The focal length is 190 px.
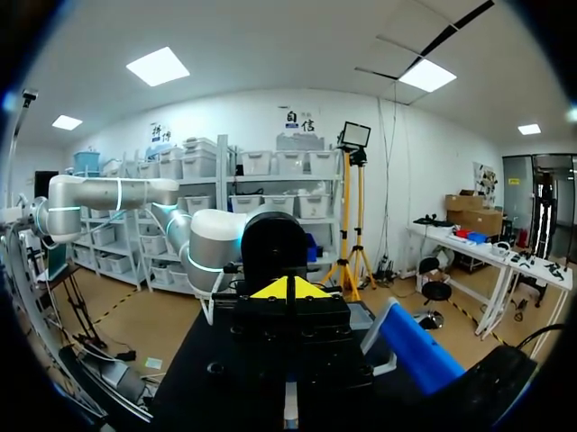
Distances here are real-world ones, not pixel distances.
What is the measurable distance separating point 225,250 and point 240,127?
2.262 meters

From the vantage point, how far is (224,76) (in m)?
1.771

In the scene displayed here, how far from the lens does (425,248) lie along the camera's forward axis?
241.0 centimetres

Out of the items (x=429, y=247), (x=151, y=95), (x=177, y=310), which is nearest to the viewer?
(x=177, y=310)

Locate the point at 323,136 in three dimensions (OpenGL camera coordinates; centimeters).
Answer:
(39.1, 93.8, -227.3)

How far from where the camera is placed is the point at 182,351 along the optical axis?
15.60 inches

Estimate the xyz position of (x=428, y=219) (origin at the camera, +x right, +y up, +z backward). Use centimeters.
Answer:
(169.5, -11.3, -192.6)

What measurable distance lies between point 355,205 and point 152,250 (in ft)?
8.410

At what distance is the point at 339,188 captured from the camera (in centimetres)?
212.2

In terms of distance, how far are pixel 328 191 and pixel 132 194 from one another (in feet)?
6.581

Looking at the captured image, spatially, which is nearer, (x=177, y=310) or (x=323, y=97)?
(x=177, y=310)

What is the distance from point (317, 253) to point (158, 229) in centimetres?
214.0

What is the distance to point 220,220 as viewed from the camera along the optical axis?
1.048 feet

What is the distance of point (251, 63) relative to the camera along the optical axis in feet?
5.178

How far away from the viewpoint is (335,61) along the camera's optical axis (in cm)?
154.3

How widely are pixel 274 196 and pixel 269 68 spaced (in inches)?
58.61

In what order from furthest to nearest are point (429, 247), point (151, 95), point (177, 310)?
point (429, 247), point (151, 95), point (177, 310)

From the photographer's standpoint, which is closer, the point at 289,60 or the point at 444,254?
the point at 289,60

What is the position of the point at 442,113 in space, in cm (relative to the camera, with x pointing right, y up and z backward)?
(261.5, 168.2, -221.9)

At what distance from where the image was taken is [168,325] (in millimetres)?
1294

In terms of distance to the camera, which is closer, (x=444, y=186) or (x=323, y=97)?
(x=323, y=97)

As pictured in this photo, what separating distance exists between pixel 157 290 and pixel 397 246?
3425 millimetres

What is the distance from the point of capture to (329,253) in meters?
1.996
